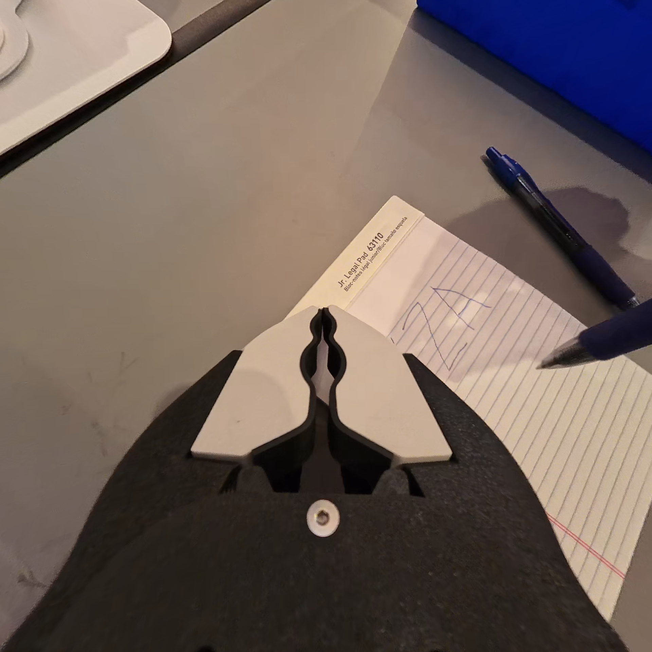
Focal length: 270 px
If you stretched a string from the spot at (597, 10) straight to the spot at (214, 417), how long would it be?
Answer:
12.3 inches or so.
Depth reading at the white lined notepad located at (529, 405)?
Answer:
Somewhere near 5.9 inches.
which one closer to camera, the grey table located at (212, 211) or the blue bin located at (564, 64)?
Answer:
The grey table, by the look of it.
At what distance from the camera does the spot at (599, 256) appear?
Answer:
Roughly 6.6 inches.
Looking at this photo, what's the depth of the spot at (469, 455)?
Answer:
Around 2.5 inches.
